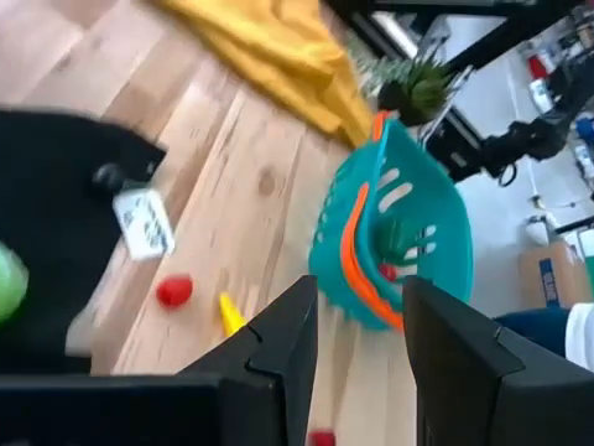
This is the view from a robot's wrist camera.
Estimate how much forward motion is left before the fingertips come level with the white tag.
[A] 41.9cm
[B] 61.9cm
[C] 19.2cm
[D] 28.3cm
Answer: [C]
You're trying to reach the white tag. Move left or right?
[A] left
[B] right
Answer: [A]
